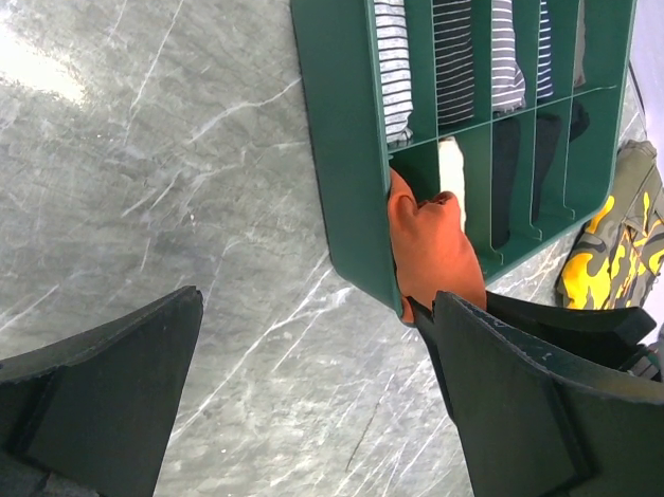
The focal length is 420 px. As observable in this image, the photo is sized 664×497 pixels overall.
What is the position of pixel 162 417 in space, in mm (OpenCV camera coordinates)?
(-48, 48, 117)

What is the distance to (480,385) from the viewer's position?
0.342 ft

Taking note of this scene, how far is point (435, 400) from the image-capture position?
0.471 meters

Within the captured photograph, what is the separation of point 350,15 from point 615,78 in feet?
0.966

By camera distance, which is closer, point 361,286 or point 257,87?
point 257,87

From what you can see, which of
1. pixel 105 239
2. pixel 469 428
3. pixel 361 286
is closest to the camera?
pixel 469 428

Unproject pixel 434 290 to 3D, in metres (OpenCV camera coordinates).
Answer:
(0.058, 0.024, 0.233)

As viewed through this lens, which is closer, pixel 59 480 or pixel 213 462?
pixel 59 480

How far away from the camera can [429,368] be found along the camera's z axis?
0.448 m

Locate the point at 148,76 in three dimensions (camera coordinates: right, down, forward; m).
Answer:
(-0.099, -0.093, 0.221)

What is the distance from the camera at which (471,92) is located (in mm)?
291

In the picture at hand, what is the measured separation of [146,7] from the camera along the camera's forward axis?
8.40 inches

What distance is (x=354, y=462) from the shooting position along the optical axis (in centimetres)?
41.1

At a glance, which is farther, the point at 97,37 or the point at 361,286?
the point at 361,286

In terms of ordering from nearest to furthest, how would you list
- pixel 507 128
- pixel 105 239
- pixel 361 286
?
pixel 105 239
pixel 361 286
pixel 507 128

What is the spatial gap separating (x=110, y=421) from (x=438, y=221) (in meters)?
0.177

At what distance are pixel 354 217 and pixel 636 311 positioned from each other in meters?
0.156

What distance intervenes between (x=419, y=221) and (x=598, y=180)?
29.7cm

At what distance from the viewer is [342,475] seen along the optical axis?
40.4 cm

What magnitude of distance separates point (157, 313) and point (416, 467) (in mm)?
466

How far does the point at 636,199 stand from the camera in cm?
58.5

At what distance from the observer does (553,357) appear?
0.284 ft

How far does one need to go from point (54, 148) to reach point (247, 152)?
104 millimetres
